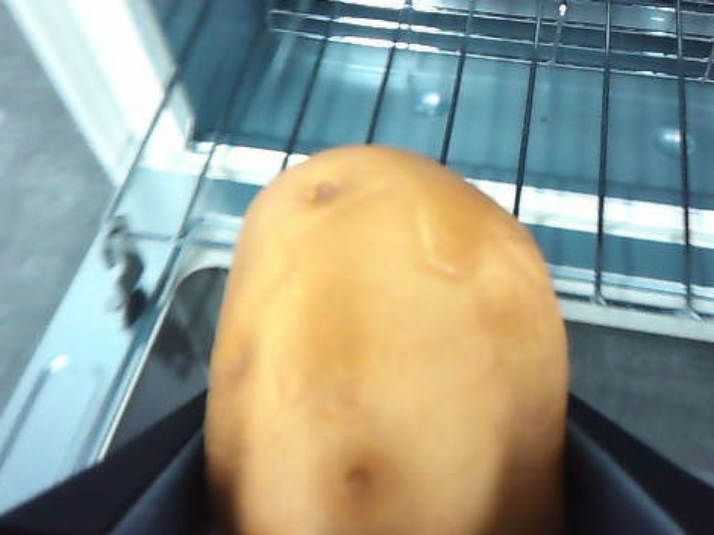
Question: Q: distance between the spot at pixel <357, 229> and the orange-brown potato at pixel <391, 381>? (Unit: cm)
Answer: 2.1 cm

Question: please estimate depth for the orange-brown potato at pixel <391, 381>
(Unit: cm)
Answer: 8.3 cm

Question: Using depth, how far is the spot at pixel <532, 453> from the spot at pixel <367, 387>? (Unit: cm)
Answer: 2.7 cm

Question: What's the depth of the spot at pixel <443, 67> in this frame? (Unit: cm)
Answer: 30.1 cm

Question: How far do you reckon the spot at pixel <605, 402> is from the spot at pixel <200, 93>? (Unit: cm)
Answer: 18.3 cm

